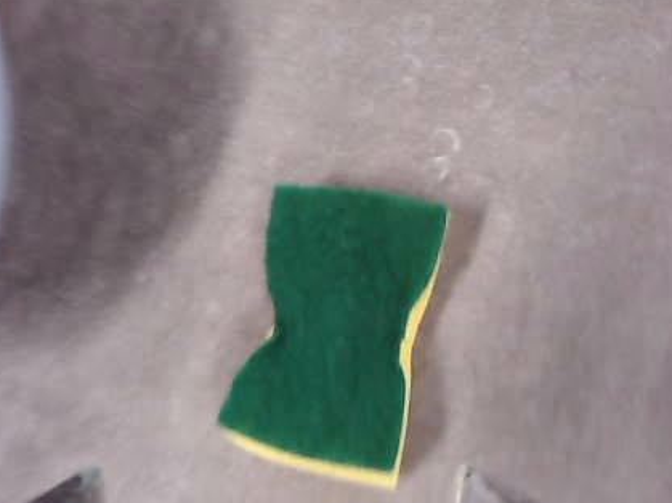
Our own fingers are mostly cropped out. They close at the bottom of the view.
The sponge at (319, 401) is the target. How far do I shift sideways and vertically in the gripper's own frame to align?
You'd move 0.013 metres right and 0.035 metres down.
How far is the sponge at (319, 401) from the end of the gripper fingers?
0.117 metres, roughly.
